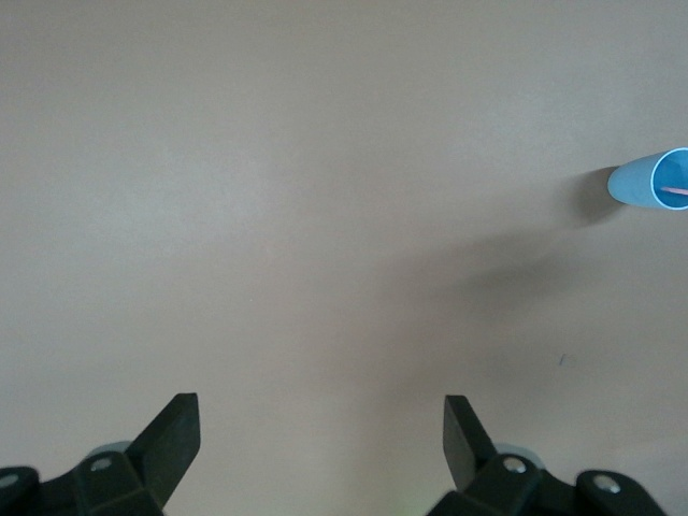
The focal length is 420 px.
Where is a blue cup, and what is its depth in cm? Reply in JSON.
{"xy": [643, 182], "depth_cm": 53.5}
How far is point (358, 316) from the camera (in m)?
0.64
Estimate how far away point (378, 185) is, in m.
0.61
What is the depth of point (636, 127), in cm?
61.3
